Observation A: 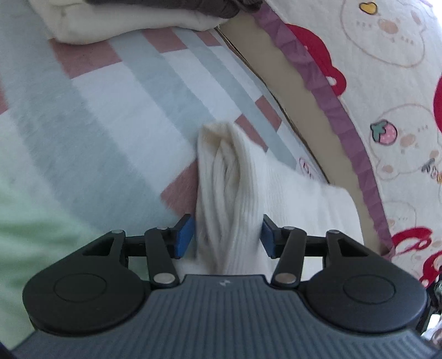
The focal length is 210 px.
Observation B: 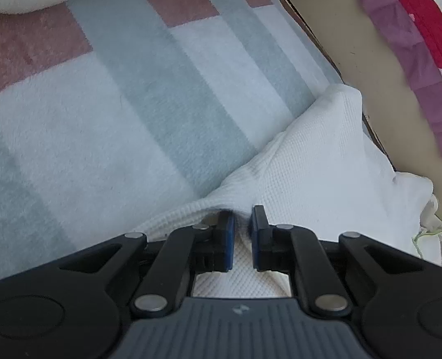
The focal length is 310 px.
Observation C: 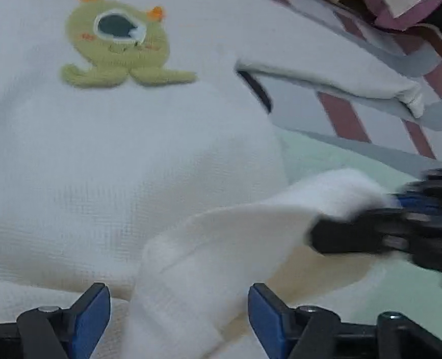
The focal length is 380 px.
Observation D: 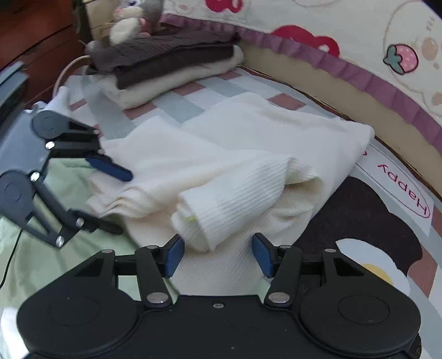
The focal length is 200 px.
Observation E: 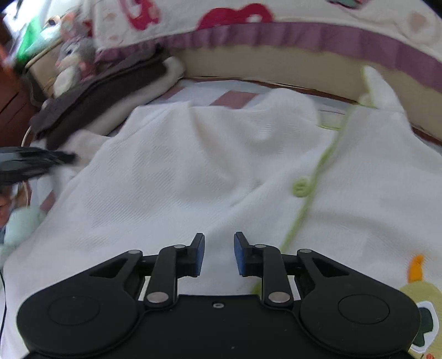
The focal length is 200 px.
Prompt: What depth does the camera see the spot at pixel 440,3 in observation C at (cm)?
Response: 67.3

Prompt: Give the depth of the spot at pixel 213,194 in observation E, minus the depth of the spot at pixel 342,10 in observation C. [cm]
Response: -50.3

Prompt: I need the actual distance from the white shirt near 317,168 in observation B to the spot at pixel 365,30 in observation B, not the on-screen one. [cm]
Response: 23.4

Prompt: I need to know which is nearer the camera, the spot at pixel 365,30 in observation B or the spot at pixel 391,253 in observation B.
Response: spot at pixel 391,253 in observation B

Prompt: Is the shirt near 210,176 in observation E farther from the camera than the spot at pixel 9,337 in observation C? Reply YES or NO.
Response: YES

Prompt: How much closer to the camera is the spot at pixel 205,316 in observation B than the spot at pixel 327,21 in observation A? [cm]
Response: 22.0

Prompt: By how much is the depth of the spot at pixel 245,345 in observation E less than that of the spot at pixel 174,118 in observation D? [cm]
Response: 32.9

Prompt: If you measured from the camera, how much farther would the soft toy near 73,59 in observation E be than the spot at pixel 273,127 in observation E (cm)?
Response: 30.0

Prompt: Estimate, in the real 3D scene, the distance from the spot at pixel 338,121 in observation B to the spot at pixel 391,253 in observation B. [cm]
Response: 19.8

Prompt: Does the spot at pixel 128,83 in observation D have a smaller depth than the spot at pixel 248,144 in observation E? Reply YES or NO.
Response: NO

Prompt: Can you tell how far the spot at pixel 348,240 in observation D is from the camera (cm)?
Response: 21.1

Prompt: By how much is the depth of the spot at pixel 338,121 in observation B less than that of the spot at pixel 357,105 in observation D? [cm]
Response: 7.7

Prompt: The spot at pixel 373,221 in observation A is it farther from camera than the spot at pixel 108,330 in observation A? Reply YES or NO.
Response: YES

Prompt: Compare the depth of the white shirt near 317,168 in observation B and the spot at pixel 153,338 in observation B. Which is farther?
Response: white shirt near 317,168 in observation B

